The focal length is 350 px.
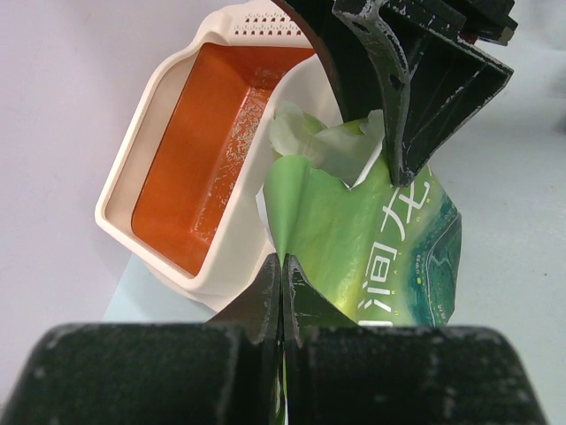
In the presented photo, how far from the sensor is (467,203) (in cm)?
37.7

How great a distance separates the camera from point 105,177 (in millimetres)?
577

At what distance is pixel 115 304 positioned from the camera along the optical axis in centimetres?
66.3

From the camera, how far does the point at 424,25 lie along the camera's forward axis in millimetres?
136

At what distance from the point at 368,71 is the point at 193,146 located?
400 millimetres

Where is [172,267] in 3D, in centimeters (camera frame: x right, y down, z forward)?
(-12.0, 5.5, 36.6)

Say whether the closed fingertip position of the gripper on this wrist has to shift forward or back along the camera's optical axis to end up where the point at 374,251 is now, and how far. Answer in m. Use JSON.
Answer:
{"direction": "forward", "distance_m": 0.066}

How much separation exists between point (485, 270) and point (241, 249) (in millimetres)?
252

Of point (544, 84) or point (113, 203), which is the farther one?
point (113, 203)

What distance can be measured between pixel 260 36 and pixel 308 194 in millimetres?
371

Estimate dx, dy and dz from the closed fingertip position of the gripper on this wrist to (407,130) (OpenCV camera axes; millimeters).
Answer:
(67, -63, 34)

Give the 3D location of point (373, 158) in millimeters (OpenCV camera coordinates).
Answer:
(50, -33, 199)

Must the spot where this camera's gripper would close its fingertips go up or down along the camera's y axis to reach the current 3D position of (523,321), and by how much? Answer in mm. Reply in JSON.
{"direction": "down", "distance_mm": 84}

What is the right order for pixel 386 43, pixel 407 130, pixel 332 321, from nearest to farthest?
1. pixel 332 321
2. pixel 386 43
3. pixel 407 130

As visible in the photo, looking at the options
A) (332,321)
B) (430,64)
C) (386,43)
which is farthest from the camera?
(430,64)

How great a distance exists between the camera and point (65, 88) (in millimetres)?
487

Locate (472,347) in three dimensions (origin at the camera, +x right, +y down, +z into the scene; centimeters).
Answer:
(1.8, 1.3, 3.3)

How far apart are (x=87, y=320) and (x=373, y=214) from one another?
65.2 centimetres

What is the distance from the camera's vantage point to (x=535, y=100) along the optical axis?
364 mm

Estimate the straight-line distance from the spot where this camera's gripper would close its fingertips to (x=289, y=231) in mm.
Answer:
13

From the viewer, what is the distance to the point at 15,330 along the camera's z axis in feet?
1.84

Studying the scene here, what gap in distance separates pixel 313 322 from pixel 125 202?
0.47 meters

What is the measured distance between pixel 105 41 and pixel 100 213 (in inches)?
10.28

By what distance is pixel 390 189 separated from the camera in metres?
0.21

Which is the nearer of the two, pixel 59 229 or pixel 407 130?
pixel 407 130

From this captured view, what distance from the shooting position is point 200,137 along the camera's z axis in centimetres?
55.5

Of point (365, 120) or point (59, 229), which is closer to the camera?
point (365, 120)
